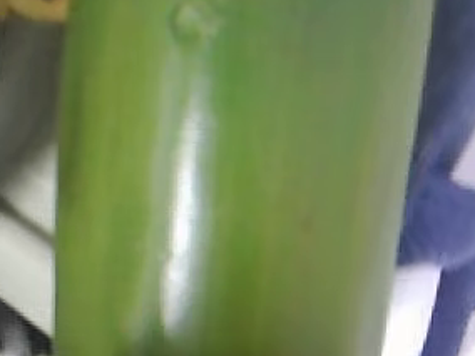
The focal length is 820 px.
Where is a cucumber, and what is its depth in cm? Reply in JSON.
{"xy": [228, 266], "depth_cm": 9.6}
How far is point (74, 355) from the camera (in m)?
0.11
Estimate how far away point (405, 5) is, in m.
0.10
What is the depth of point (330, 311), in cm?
10.2
